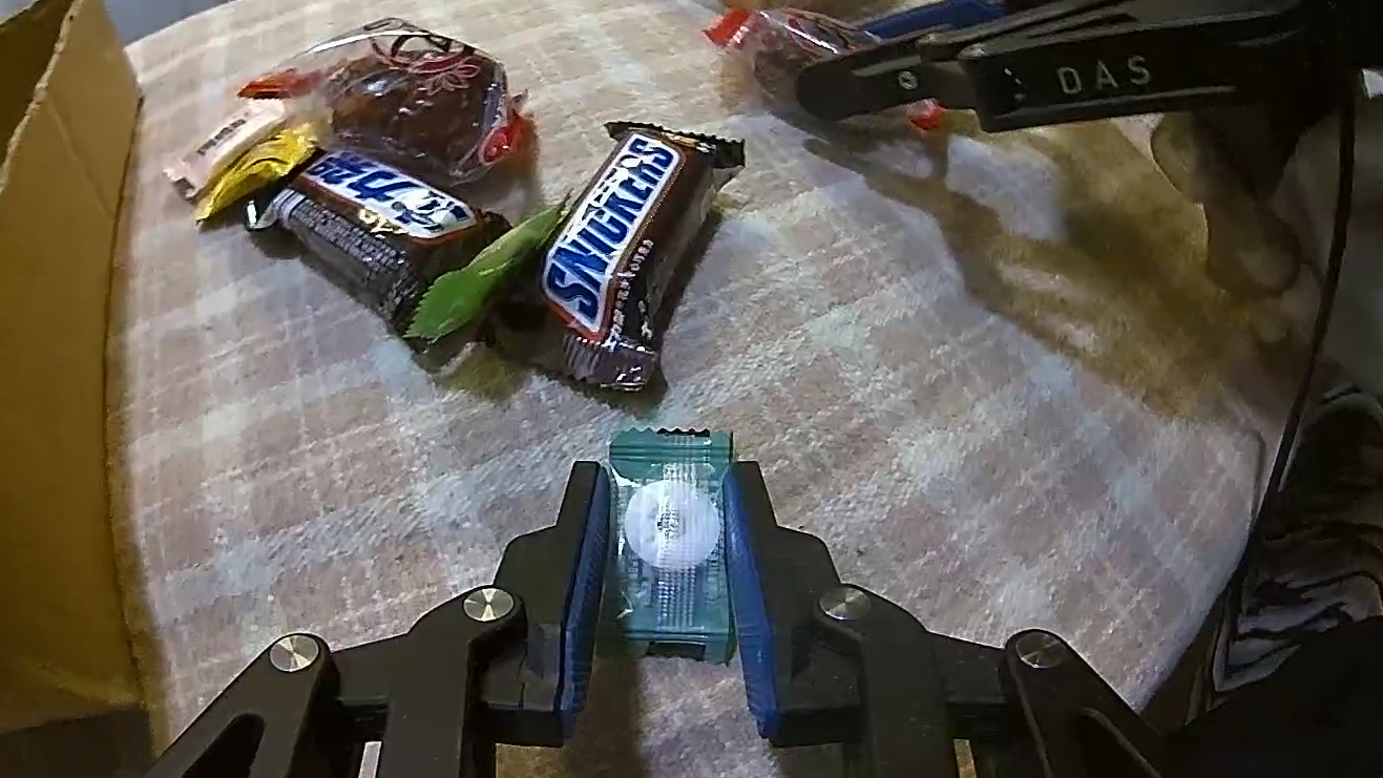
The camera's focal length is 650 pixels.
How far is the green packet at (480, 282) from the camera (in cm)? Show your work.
True size ≈ 3.9 cm
Edge pixels: (404, 334), (553, 234)
Apparent size = √((553 - 404)² + (334 - 234)²) = 179 px
Distance = focal length · true size / apparent size = 650 · 3.9 / 179 = 14.2 cm
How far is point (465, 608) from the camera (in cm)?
7.7
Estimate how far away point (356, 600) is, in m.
0.109
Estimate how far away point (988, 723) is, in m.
0.062
